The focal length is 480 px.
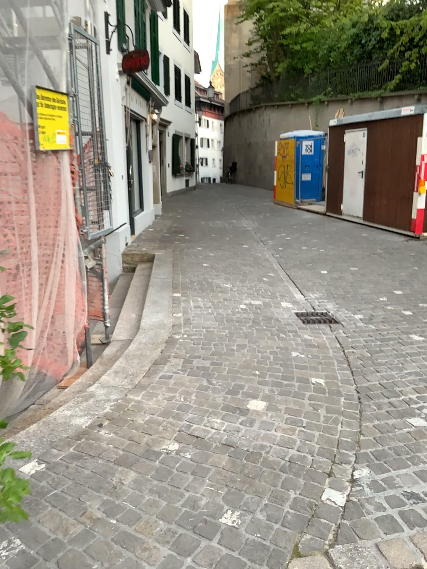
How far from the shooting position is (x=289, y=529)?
204 cm

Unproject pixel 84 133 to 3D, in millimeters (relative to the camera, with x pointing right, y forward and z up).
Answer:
(-1097, 4016, 1263)

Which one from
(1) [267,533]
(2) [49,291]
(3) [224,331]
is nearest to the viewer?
(1) [267,533]

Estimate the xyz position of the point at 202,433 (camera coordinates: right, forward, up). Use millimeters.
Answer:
(-68, 2711, -859)

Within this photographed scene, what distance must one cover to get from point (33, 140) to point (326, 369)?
2.68 meters

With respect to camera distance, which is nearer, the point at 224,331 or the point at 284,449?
the point at 284,449

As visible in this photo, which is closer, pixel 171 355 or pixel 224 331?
pixel 171 355

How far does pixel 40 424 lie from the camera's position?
2801 mm

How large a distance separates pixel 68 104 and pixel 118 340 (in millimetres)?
2048

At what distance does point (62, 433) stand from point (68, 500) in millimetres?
569

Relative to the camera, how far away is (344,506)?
2180 mm

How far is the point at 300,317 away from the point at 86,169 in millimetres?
2452

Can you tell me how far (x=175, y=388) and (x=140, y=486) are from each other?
99cm

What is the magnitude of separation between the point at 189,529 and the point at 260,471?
523 millimetres

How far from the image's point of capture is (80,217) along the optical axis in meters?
3.94

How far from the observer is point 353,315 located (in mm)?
4812

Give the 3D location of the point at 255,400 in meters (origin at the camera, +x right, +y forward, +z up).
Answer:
(0.27, 3.10, -0.76)

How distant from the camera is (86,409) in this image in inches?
117

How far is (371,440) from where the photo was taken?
2.69m

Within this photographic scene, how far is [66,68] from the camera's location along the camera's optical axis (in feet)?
11.9

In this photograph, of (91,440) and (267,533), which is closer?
(267,533)

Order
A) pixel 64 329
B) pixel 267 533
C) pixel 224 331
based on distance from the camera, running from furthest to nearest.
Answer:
pixel 224 331 → pixel 64 329 → pixel 267 533

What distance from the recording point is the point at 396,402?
10.2ft
